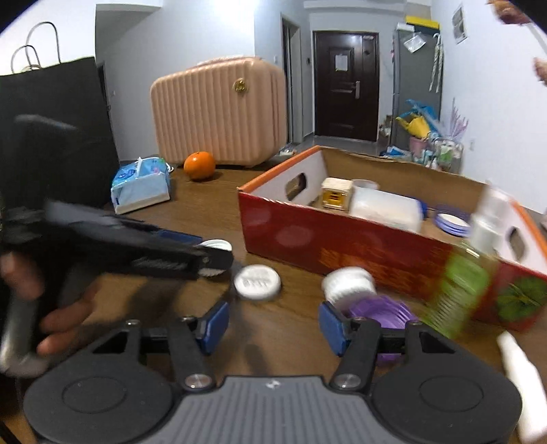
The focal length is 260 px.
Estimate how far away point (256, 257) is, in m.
0.273
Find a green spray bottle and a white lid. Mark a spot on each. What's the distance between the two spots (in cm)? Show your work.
Green spray bottle: pixel (471, 264), depth ≈ 12.6 cm
White lid: pixel (257, 282), depth ≈ 22.6 cm
Difference across the image ≈ 14.3 cm
Depth difference = 22.6 − 12.6 = 10.0 cm
Straight-line distance = √(difference across the image² + depth difference²) = √(14.3² + 10.0²) = 17.4 cm
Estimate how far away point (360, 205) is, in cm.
28.3
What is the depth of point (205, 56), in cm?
229.0
